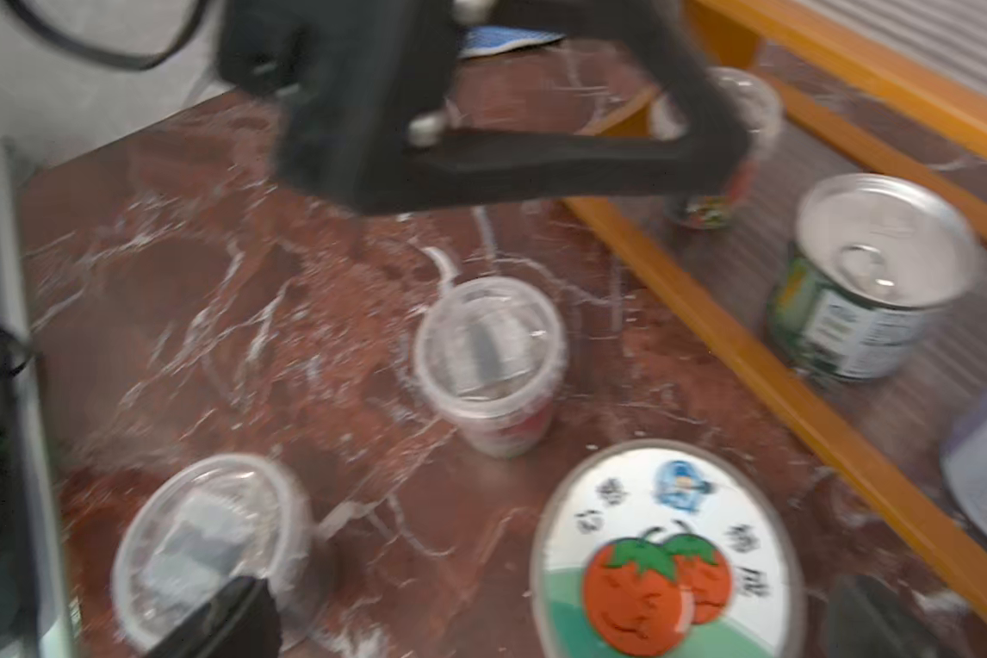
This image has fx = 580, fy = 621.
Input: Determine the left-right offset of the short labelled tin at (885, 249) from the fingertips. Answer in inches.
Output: right by 6.0in
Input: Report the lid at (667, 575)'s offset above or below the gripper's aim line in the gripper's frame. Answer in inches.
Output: down by 2.9in
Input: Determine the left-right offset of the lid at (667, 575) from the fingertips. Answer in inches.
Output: right by 1.4in
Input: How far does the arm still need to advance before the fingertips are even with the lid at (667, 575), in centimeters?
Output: 6.1cm
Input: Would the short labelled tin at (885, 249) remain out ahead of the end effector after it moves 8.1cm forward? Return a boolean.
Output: true
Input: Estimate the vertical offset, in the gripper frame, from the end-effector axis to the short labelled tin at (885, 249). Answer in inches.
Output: down by 0.9in
